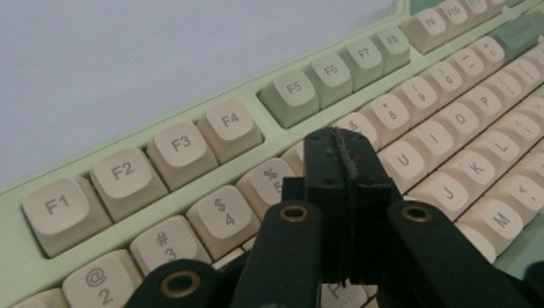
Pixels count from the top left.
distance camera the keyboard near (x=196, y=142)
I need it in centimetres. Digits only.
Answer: 11.7
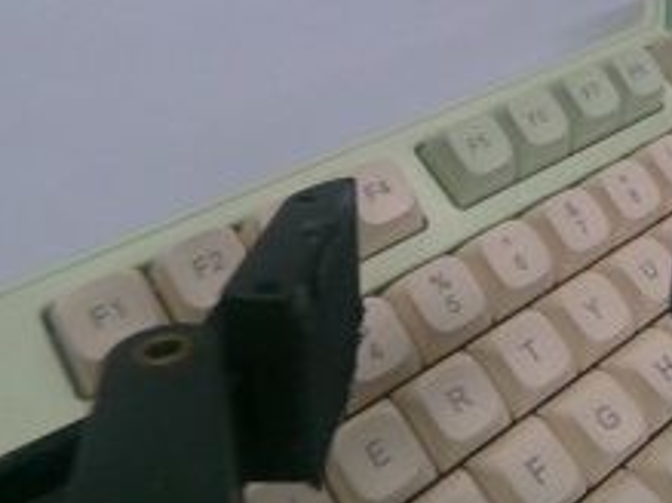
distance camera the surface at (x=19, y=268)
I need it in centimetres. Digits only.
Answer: 17.2
